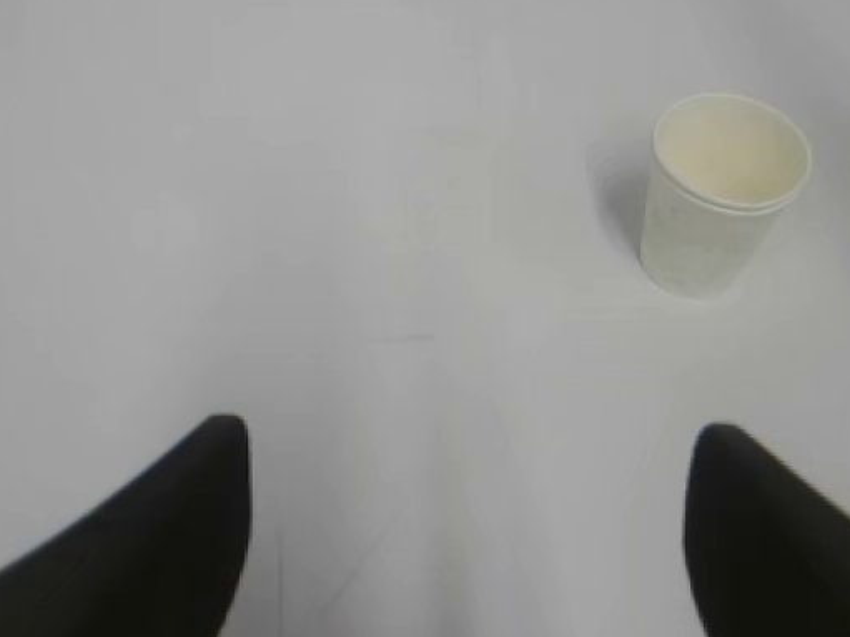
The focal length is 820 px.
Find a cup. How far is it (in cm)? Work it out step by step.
Location: (732, 160)
Opposite edges: (713, 295), (739, 97)
Size in pixels = √((739 - 713)² + (295 - 97)²) = 200 px
True size ≈ 9.7 cm
Depth = focal length · true size / size in pixels = 820 · 9.7 / 200 = 39.8 cm
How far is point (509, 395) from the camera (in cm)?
37.7
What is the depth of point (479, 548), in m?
0.334
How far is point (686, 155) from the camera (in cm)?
38.9
